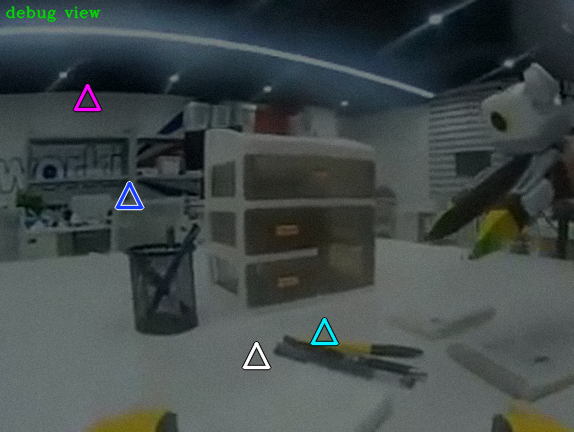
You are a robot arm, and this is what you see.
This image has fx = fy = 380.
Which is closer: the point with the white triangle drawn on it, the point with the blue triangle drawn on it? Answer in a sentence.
The point with the white triangle drawn on it sits closer.
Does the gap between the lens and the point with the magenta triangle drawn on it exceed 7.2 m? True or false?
False
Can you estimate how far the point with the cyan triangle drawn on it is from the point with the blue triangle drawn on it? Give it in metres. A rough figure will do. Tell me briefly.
About 5.0 m apart.
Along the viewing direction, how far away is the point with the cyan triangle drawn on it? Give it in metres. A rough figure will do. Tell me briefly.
0.4 m.
